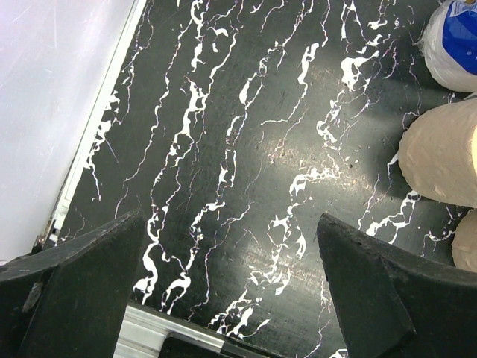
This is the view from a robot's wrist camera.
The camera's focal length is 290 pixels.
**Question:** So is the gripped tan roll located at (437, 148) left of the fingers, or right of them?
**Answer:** right

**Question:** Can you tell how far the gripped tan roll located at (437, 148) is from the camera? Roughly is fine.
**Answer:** approximately 281 mm

